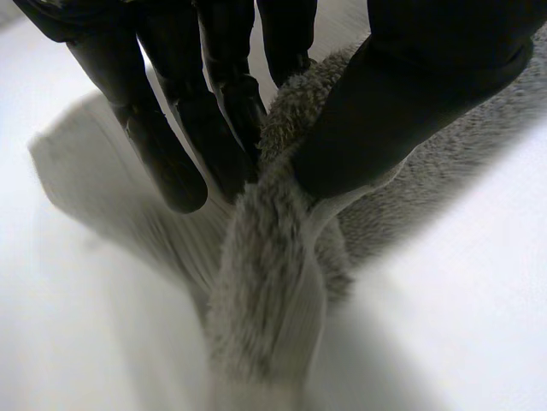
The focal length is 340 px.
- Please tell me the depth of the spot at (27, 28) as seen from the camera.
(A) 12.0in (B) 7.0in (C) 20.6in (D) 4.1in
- (C)
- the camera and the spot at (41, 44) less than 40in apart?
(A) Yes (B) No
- (A)
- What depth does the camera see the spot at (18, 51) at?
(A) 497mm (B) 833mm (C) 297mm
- (A)
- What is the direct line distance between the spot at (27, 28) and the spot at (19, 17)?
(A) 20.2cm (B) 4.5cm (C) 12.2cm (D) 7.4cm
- (B)
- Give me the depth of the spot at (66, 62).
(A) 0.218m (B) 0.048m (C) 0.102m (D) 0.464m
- (D)
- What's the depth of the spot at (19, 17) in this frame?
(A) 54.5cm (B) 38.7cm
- (A)
